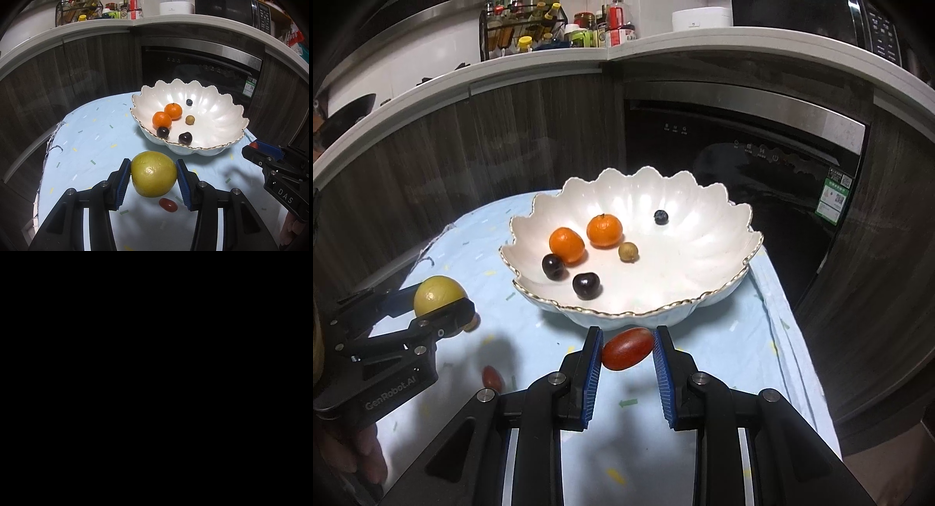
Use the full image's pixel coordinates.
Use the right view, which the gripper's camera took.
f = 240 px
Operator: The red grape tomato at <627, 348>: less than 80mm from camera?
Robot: no
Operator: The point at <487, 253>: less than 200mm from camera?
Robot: no
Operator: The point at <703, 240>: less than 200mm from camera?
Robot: no
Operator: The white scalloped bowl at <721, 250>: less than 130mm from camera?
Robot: no
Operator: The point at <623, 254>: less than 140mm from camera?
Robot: no
